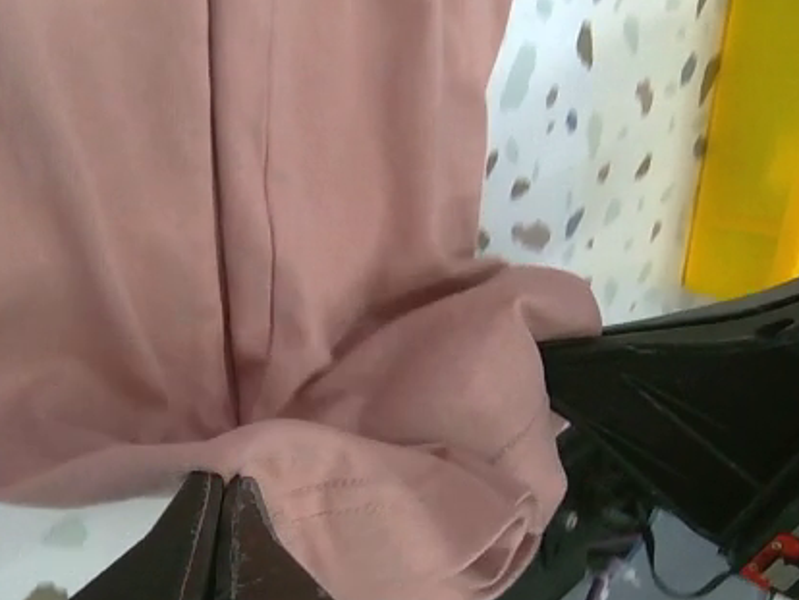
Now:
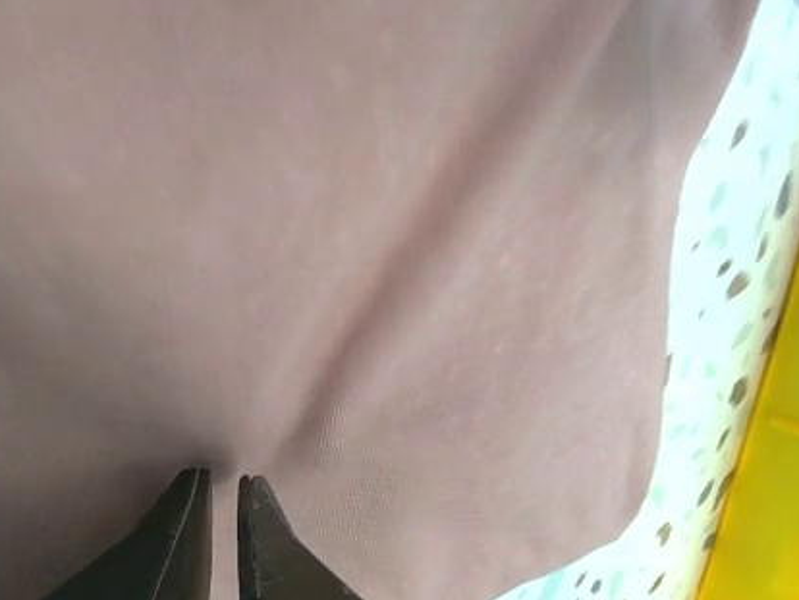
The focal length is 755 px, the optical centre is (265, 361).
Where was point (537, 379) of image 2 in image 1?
out of view
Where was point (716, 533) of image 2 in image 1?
[707, 135]
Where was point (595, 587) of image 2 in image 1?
[571, 122]
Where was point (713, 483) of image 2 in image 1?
[695, 59]
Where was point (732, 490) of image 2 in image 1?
[718, 82]
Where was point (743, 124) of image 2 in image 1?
out of view
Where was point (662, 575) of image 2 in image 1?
[649, 160]
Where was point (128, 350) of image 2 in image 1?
out of view
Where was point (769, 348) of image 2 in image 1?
out of view
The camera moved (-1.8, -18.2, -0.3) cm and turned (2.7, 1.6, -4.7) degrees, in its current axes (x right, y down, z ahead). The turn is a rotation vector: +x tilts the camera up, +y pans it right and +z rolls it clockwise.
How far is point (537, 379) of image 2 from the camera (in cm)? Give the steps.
Match in image 1: out of view, so can't triangulate
Depth ≈ 22.0 cm
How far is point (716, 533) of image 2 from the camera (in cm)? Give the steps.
Match in image 1: (707, 135)
Lens distortion: small
With the camera's turn undone = (707, 135) rotated by (-2.7, -1.6, 4.7) degrees = (689, 211)
Parallax in y = 211 - 533 = -322 px
Pixels from centre = 211 - 361 = -150 px
Depth = (focal length * move down - pixels from centre * move ahead) / parallax = (755 * (-18.2) - (-150) * (-0.3)) / (-322) = (-13741 - 45) / (-322) = -13786 / (-322) = 42.8 cm
